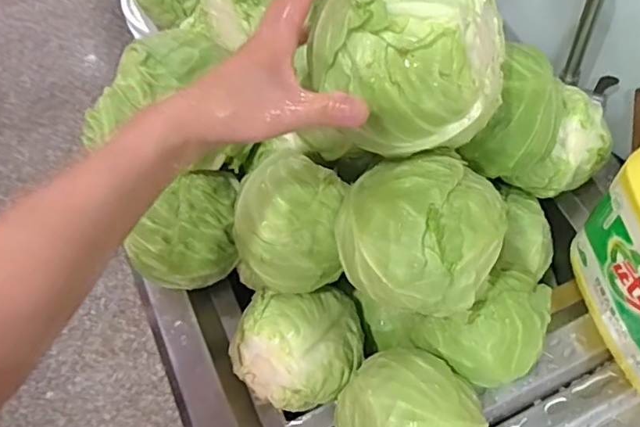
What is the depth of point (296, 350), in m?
0.523
